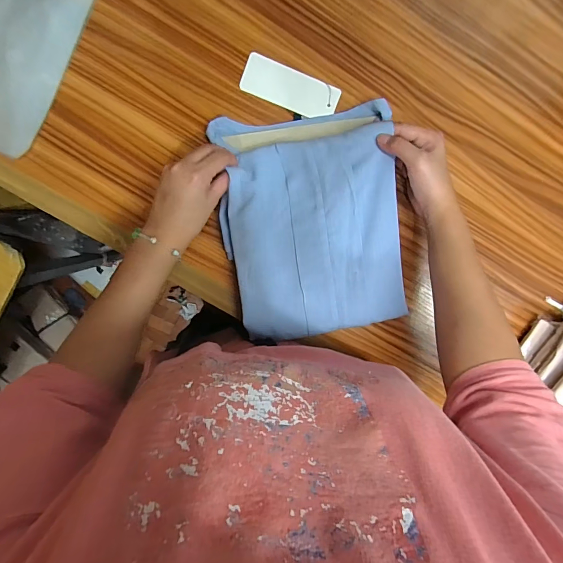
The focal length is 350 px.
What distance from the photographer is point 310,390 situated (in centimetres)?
26.4

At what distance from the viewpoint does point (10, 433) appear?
25.6 cm

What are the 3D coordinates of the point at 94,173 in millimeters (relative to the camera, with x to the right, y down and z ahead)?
(-235, -136, 441)

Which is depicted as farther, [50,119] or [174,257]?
[50,119]

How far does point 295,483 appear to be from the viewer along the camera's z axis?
0.658ft

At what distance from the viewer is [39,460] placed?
0.805 feet

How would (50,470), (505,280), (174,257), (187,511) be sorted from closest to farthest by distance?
(187,511)
(50,470)
(174,257)
(505,280)

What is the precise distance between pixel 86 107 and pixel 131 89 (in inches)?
2.36

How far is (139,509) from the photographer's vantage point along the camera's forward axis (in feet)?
0.554

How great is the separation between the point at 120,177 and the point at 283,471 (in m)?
0.398

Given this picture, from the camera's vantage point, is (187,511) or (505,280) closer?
(187,511)

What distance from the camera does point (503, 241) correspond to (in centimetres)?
47.8

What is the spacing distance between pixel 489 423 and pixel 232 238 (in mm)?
320

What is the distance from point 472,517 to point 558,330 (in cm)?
39.9

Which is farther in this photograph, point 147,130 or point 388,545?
point 147,130

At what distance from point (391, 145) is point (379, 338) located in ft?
0.829

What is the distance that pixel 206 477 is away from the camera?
0.600 ft

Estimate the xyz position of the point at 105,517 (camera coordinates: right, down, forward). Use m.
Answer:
(-0.081, 0.109, 0.164)

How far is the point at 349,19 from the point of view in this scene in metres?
0.423

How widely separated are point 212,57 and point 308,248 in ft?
0.854

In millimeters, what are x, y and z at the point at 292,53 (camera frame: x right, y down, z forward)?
(14, -279, 427)

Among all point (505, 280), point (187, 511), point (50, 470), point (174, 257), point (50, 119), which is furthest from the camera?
point (505, 280)

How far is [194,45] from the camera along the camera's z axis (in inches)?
16.63
